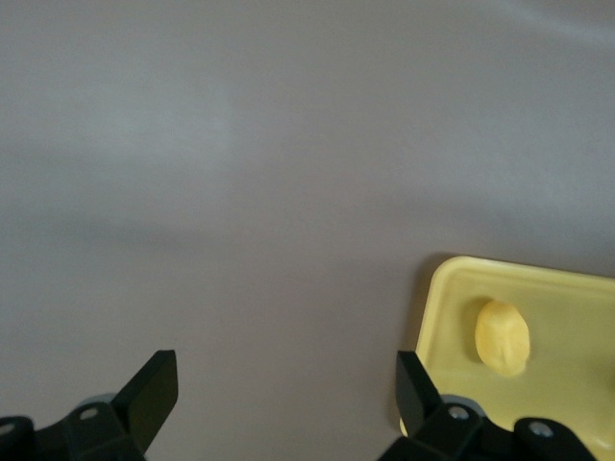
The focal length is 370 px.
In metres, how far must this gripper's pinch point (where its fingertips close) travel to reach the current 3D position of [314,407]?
0.39

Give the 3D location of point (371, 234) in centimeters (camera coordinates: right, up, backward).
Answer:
(7.5, 0.0, -46.2)

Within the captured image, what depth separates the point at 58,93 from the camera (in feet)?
1.50

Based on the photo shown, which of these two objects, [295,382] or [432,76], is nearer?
[432,76]

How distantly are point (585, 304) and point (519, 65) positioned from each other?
0.30m

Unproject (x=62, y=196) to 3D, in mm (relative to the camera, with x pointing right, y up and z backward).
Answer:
(-322, 50, -480)

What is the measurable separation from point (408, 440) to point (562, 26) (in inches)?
19.46

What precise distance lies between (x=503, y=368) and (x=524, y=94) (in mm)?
317

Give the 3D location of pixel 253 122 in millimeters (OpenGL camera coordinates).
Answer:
(-69, 135, -448)

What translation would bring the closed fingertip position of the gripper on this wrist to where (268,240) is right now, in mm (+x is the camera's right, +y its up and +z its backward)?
(-43, 55, -309)

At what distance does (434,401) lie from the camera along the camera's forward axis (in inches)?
4.51

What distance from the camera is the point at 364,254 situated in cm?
46.7

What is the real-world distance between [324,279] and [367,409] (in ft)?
0.64

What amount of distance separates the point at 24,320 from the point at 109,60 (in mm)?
372

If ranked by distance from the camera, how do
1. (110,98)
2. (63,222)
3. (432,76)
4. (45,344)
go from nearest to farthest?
(432,76) < (110,98) < (63,222) < (45,344)

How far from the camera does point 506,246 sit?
1.487 ft

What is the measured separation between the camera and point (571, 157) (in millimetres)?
430

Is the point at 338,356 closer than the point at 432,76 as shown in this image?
No

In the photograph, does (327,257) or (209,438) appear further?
(209,438)

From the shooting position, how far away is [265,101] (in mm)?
443

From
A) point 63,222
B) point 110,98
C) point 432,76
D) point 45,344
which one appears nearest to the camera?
point 432,76

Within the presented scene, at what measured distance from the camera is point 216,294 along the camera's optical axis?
49.0 centimetres

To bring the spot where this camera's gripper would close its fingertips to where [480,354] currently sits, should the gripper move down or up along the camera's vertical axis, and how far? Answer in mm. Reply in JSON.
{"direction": "down", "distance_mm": 82}

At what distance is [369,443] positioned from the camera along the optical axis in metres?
0.51

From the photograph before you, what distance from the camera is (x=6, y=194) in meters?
0.48

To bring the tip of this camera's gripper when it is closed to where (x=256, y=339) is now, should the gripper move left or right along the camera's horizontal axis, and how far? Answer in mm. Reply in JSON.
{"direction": "left", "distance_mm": 62}

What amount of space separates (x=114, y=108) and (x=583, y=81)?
550 mm
